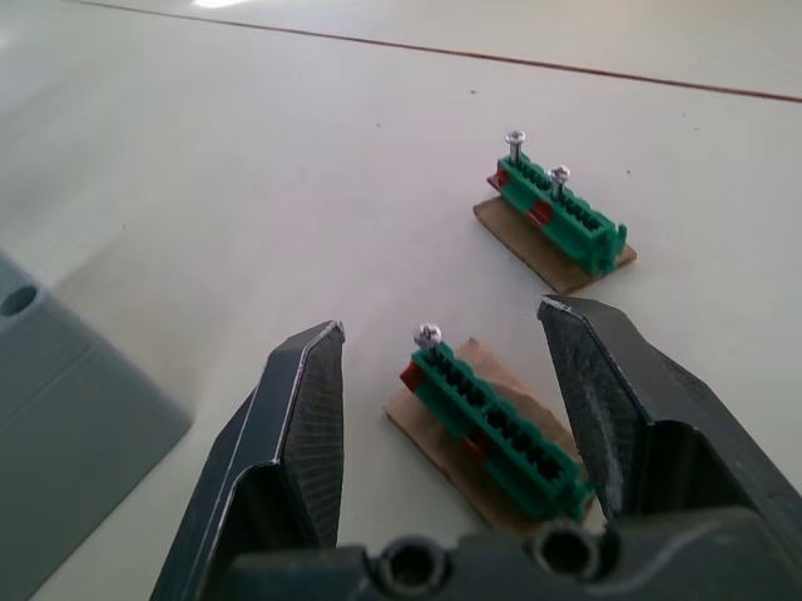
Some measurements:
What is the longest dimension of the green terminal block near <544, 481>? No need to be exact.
51 mm.
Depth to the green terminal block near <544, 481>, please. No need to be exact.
95 mm.
